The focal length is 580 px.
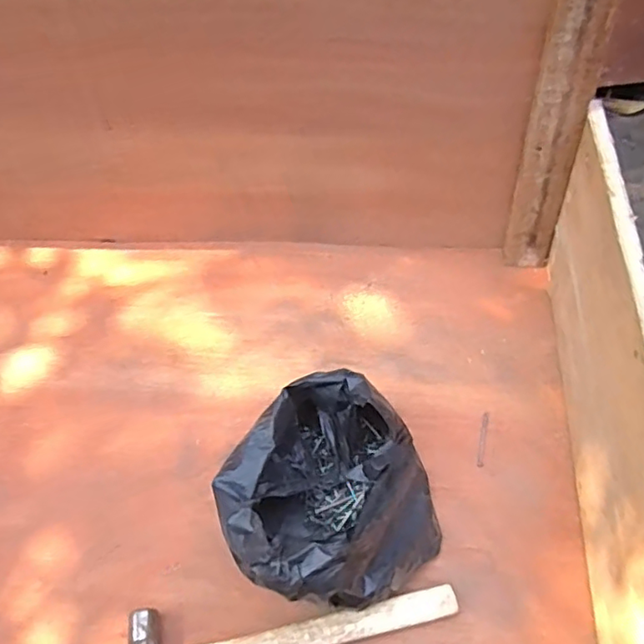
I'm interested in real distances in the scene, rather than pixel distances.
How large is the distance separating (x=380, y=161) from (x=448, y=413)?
1.117ft

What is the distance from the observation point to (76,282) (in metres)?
0.911

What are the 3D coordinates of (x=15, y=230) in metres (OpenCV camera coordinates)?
(-0.509, -0.152, 0.972)

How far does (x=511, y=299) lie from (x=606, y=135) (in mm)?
250

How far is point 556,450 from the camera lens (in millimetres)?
663

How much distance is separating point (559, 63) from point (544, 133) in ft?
0.275

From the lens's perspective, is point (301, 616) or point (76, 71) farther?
point (76, 71)

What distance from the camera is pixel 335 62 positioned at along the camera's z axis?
67.6cm

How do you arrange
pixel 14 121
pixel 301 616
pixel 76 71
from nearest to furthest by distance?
1. pixel 301 616
2. pixel 76 71
3. pixel 14 121

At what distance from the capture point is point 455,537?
0.618m

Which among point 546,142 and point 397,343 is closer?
point 546,142

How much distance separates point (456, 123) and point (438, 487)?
438 mm

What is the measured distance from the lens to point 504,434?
68.4 cm

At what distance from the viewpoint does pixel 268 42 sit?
66.3 centimetres

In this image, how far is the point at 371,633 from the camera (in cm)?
55.3

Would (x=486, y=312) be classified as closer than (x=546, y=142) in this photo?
No

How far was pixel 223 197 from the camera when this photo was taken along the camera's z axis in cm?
86.0

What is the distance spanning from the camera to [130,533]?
2.141ft

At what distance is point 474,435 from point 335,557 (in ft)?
0.917

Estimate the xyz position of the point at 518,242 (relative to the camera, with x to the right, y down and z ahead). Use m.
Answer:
(0.272, -0.110, 0.809)

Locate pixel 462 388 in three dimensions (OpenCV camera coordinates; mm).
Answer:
(175, 83, 730)

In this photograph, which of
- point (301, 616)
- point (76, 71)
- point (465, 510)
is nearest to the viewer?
point (301, 616)

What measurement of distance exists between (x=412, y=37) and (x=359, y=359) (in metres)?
0.387
